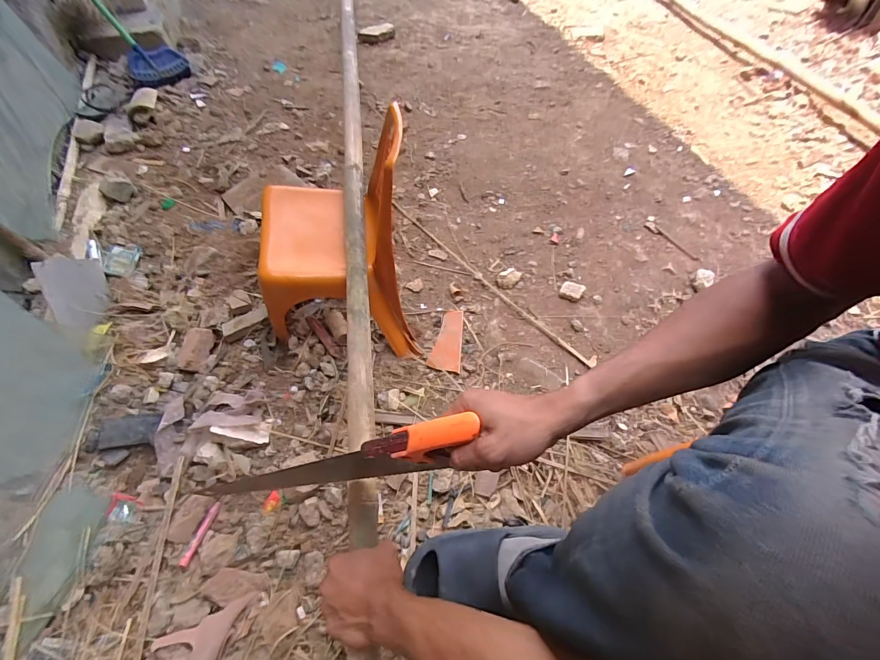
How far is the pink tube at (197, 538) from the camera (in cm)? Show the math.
Endpoints: (219, 501), (180, 568)
Physical size ≈ 12.7 cm
Apparent size = √((219 − 180)² + (568 − 501)²) = 78 px
Focal length ≈ 380 px
Distance = focal length × physical size / apparent size = 380 × 12.7 / 78 = 61.9 cm
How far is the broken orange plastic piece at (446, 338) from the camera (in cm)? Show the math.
Endpoints: (450, 310), (446, 372)
Physical size ≈ 13.7 cm
Apparent size = √((450 − 446)² + (372 − 310)²) = 62 px
Distance = focal length × physical size / apparent size = 380 × 13.7 / 62 = 84.0 cm
